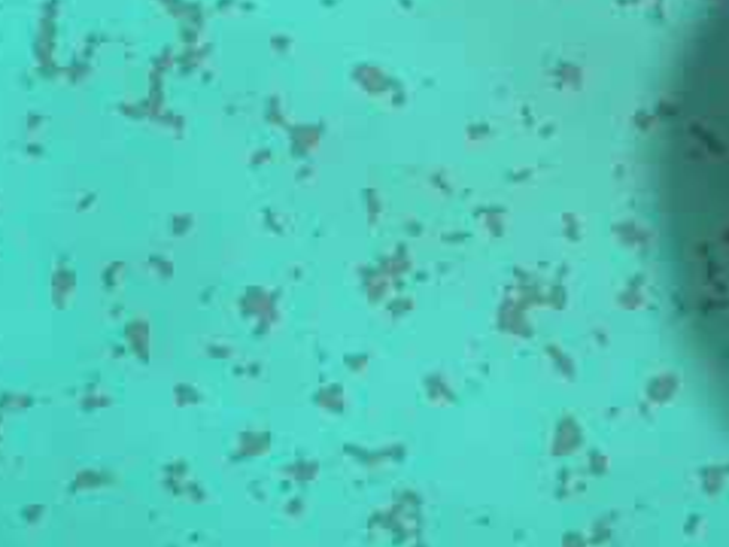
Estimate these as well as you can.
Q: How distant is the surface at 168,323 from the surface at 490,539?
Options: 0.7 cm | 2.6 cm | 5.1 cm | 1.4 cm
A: 5.1 cm
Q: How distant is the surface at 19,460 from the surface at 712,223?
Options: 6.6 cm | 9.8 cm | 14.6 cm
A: 9.8 cm
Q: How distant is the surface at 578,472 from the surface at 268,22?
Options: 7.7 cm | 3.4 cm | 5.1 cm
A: 7.7 cm
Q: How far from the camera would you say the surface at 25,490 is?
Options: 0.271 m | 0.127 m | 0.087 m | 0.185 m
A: 0.185 m
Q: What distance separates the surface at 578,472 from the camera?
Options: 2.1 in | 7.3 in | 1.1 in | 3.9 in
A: 7.3 in
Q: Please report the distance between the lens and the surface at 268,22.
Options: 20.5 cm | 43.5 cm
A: 20.5 cm
